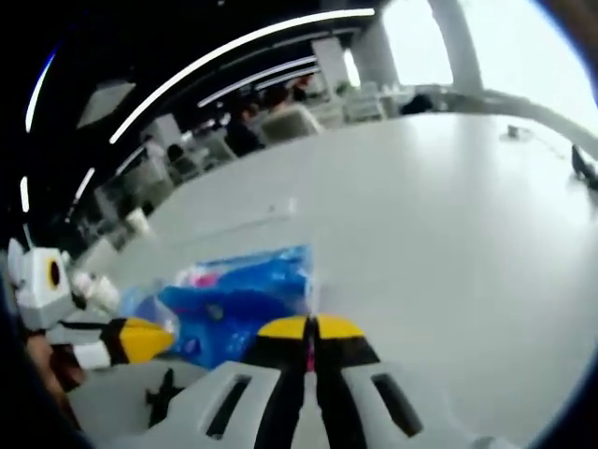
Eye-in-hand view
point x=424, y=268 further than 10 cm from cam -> Yep
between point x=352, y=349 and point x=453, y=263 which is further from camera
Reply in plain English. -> Point x=453, y=263 is deeper.
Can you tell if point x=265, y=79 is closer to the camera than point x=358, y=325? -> Nope
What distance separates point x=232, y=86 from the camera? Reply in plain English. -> Close to 373.6 cm.
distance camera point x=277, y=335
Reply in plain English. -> 8.4 cm, roughly.
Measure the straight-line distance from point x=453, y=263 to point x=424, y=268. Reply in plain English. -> 3.4 cm
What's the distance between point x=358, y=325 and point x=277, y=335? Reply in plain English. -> The distance is about 9.1 cm.
